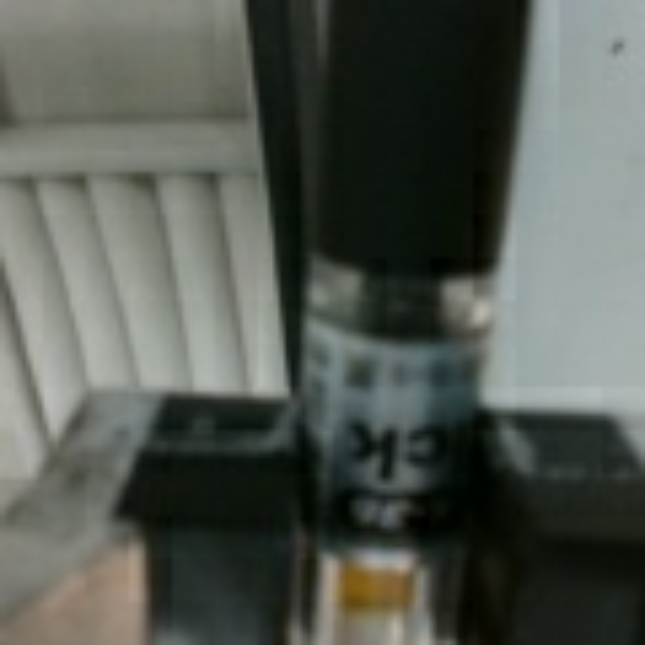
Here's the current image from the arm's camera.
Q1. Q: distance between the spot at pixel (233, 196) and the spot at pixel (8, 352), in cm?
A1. 5.2 centimeters

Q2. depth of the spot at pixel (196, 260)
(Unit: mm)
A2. 144 millimeters

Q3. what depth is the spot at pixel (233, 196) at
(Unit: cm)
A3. 13.7 centimeters

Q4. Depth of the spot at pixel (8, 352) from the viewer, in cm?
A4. 15.1 centimeters

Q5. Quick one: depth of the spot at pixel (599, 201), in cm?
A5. 23.1 centimeters

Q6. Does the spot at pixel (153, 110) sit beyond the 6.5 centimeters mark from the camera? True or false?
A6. true

